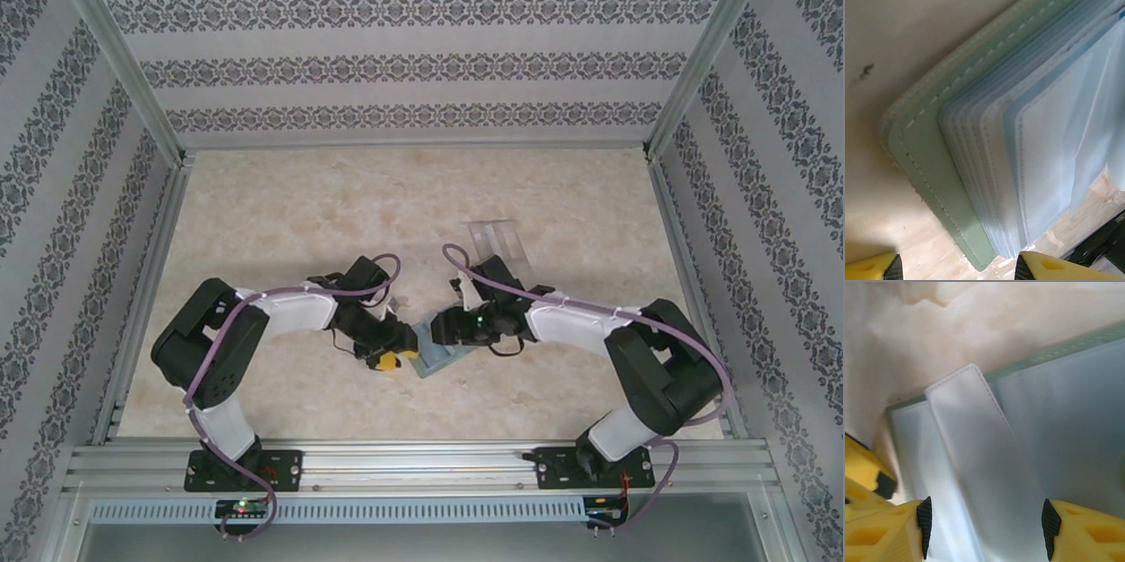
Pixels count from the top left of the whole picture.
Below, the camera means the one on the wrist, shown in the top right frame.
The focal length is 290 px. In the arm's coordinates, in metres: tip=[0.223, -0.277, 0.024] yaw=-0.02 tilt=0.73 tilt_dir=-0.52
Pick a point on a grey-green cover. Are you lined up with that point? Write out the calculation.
Grey-green cover: pixel (935, 161)
Going straight down, the gripper lands at: (935, 236)
Error right in the picture: about -0.004 m
Error up in the picture: about 0.046 m
Picture right, in the arm's axes = (cos(yaw), sin(yaw)) = (cos(-0.02), sin(-0.02)) = (1.000, -0.020)
Picture up, in the arm's axes = (-sin(yaw), cos(yaw)) = (0.020, 1.000)
Move = error right * picture right + error up * picture up = -0.004 * (1.000, -0.020) + 0.046 * (0.020, 1.000) = (-0.003, 0.046) m
Goal = tip + move = (0.223, -0.277) + (-0.003, 0.046) = (0.220, -0.231) m
Distance to move = sqrt((-0.003)^2 + 0.046^2) = 0.046 m
Lined up (within 0.02 m)? 0.046 >= 0.02, so no
